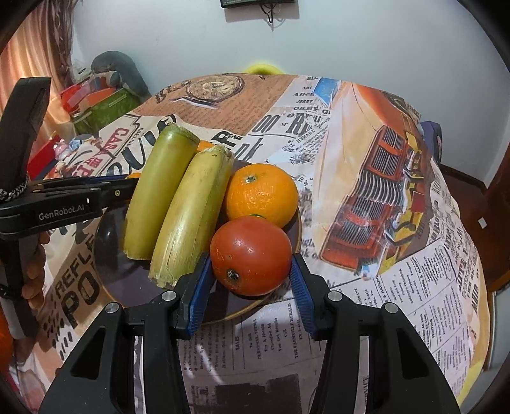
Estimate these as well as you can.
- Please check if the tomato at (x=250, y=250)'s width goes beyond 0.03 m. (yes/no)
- yes
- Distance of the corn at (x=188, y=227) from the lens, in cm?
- It's roughly 12.0 cm from the lens.
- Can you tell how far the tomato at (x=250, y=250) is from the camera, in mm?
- That's 98 mm.
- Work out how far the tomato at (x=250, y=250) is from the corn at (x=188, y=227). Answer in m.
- 0.045 m
